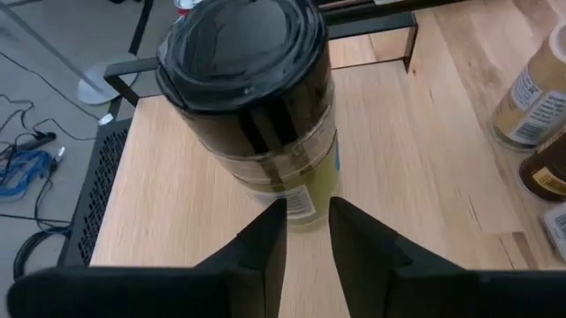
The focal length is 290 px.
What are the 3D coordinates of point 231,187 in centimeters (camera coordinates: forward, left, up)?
(17.0, 3.2, -1.5)

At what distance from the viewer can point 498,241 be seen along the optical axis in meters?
0.257

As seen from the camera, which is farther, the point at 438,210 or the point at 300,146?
the point at 438,210

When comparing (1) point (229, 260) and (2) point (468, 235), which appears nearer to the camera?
(1) point (229, 260)

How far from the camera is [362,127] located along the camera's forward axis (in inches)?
6.71

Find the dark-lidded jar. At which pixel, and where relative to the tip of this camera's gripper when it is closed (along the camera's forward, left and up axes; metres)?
(252, 105), offset (-0.049, 0.017, 0.031)

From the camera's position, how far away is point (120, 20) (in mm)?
1984

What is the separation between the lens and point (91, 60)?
1836 mm

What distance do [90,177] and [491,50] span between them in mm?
762

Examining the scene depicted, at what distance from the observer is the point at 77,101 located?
1677 millimetres

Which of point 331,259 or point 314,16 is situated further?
point 331,259

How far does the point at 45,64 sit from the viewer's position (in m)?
1.915

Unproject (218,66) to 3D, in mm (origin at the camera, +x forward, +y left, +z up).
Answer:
(65, 15, 22)

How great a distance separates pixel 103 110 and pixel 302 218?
1.816 metres

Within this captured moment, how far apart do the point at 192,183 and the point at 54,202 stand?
1.603 metres

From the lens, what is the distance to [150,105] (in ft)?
0.711

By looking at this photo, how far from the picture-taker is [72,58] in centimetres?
188.7

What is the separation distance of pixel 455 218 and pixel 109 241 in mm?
288
